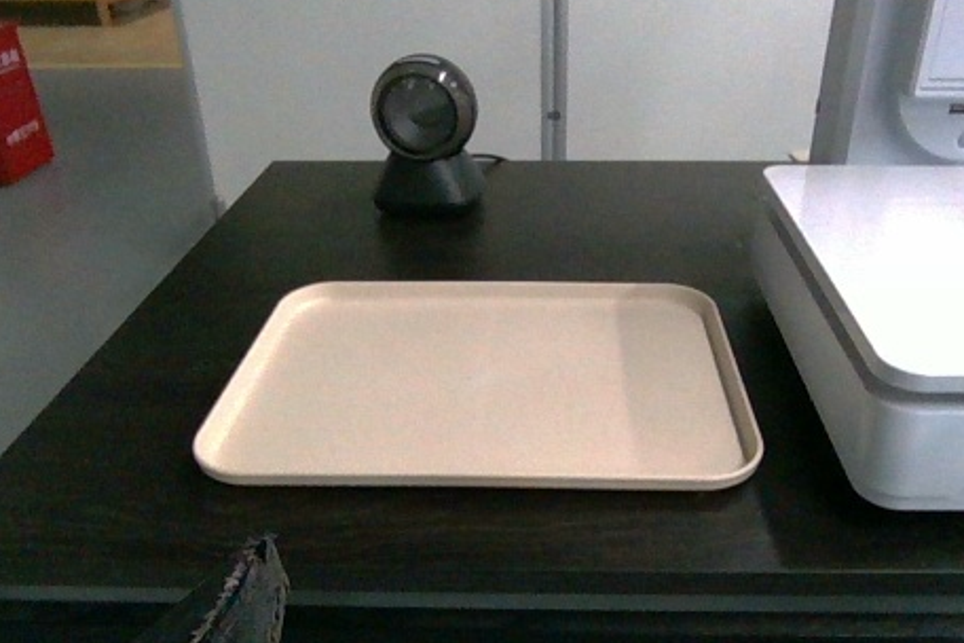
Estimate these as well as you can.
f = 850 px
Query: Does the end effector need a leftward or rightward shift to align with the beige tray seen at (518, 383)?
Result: left
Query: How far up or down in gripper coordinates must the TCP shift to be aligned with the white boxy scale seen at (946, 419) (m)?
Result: Move 0.142 metres down.
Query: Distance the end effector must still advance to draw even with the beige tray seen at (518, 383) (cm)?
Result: It's 36.3 centimetres.
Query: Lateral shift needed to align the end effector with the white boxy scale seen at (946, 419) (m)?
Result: Maybe 0.167 metres right.
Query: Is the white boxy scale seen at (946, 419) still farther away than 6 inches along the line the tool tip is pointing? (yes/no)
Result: Yes
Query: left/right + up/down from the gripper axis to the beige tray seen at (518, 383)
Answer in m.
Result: Go 0.024 metres left and 0.206 metres down.
